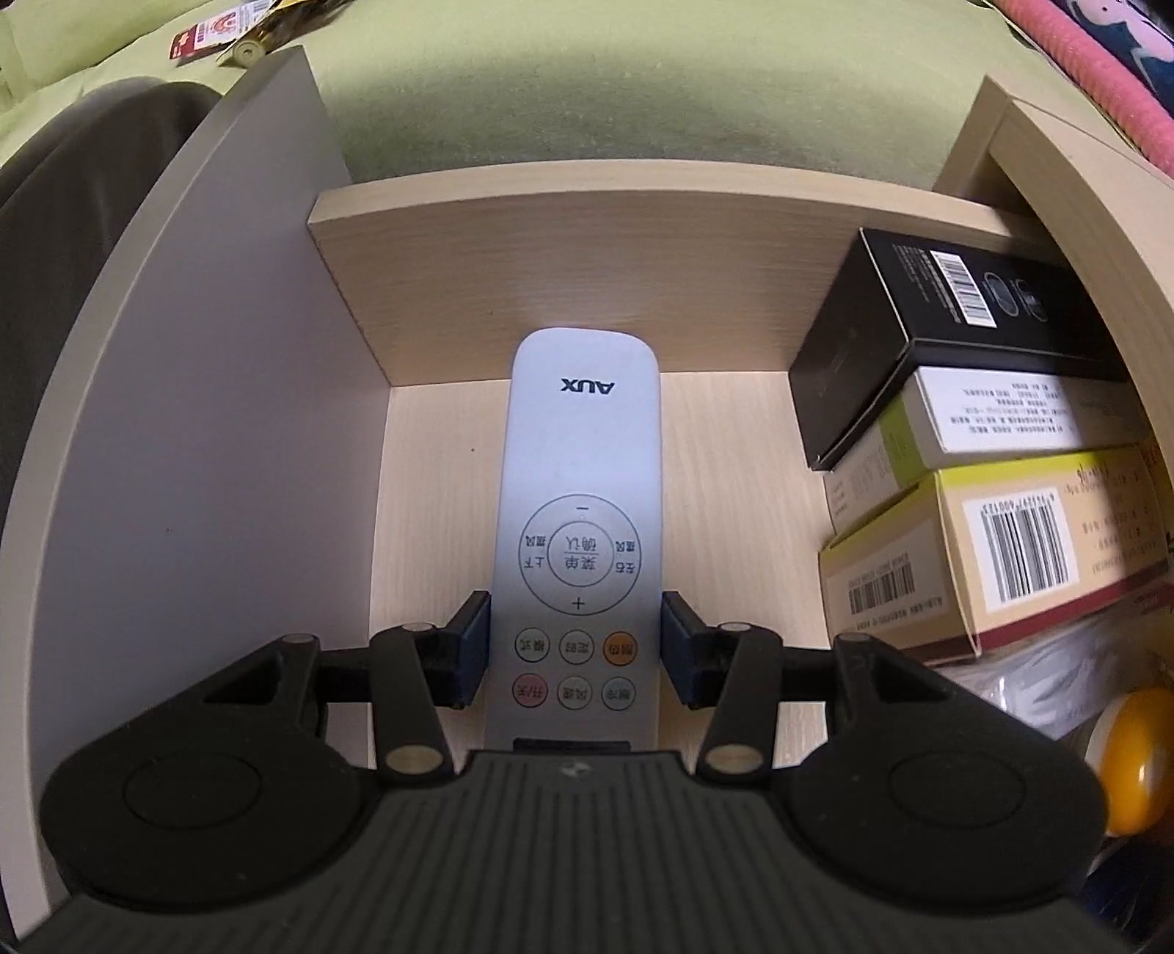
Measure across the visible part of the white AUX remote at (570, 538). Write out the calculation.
Real span ≈ 4.0 cm
Opposite edges: (496, 537), (662, 541)
Span in the image = √((662 − 496)² + (541 − 537)²) = 166 px
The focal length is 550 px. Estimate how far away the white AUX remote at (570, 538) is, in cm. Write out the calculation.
Distance = focal length × real span / span in the image = 550 × 4.0 / 166 = 13.3 cm
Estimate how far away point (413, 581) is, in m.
0.16
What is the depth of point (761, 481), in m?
0.17
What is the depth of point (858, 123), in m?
0.24
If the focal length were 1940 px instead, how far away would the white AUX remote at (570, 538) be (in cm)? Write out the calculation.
Distance = focal length × real span / span in the image = 1940 × 4.0 / 166 = 46.7 cm
